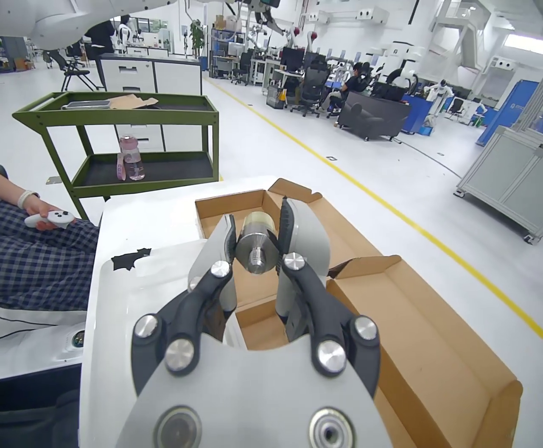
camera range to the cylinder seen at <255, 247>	0.4 ft
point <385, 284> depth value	1.6 ft
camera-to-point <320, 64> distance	12.2 ft
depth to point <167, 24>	15.9 ft
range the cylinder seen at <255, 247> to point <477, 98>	28.7 ft
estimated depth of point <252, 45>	17.1 ft
